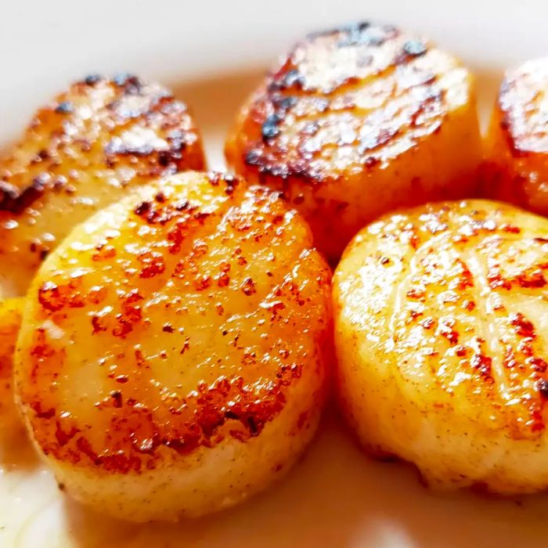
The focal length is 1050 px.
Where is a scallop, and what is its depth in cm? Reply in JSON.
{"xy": [177, 348], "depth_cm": 12.6}
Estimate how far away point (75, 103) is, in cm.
16.5
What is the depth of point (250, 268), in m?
0.132
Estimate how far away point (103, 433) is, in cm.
12.1
